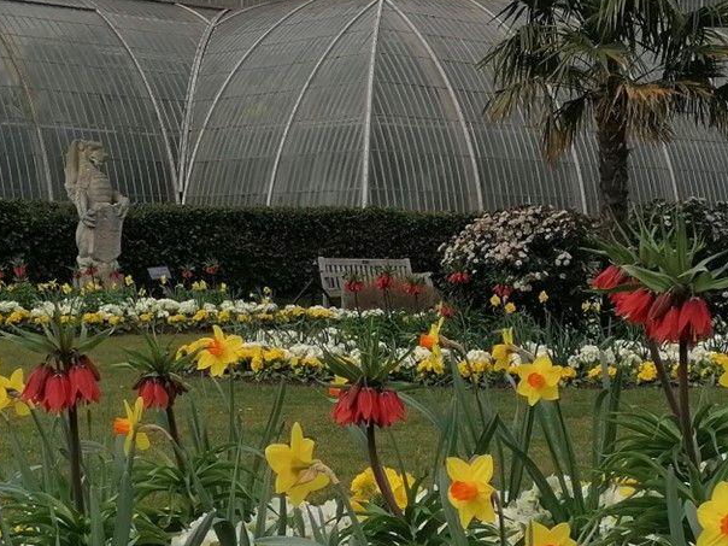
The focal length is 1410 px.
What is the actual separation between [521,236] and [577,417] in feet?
15.0

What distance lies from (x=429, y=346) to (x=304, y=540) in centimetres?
193

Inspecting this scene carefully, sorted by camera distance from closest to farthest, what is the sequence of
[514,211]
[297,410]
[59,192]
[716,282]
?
1. [716,282]
2. [297,410]
3. [514,211]
4. [59,192]

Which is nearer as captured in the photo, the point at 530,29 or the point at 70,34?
the point at 530,29

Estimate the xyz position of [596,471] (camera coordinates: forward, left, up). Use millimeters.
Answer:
(3580, -589, -501)

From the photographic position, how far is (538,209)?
1403 centimetres

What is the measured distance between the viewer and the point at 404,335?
435 inches

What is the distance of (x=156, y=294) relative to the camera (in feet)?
60.3

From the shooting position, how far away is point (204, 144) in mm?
26778

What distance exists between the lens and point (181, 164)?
26980 millimetres

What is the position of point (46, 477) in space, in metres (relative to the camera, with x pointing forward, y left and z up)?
(3.21, 0.71, -0.46)

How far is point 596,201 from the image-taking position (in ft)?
85.4

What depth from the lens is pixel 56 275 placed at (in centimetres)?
2042

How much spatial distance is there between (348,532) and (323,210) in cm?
1835

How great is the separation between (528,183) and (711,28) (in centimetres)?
856

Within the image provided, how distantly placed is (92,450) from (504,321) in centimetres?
953

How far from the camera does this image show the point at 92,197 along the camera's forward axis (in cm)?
1803

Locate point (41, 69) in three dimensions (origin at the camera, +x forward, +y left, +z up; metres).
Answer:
(26.30, 5.98, 3.79)

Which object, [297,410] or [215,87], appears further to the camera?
[215,87]

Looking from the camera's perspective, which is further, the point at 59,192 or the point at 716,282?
the point at 59,192

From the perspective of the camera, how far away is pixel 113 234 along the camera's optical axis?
18448 millimetres

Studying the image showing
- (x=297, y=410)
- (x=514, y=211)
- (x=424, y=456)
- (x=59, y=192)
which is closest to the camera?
(x=424, y=456)

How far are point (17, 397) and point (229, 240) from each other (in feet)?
53.8
